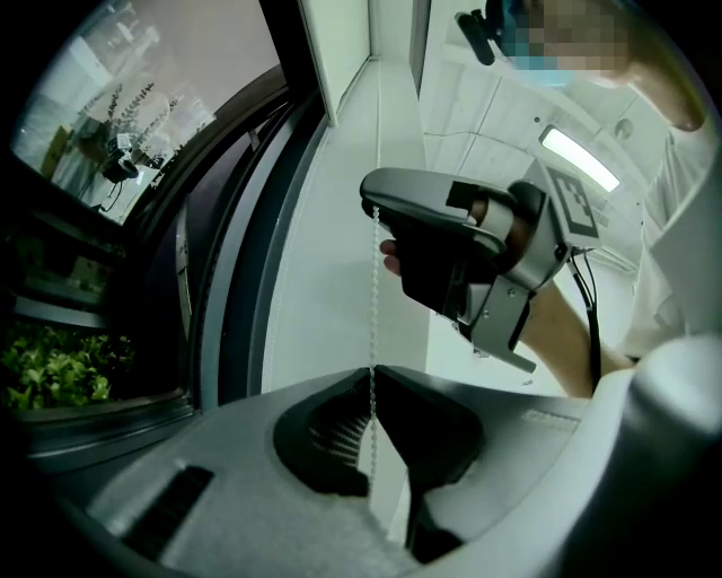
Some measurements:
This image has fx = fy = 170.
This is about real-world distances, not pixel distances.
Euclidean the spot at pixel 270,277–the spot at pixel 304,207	14 cm
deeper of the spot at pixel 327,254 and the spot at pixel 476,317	The spot at pixel 327,254
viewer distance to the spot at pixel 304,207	27 cm
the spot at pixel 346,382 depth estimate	9 cm
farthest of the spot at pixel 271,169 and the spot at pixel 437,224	The spot at pixel 271,169
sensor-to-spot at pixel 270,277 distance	22 cm
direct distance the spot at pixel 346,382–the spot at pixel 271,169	32 cm
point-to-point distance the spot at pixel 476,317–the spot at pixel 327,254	21 cm
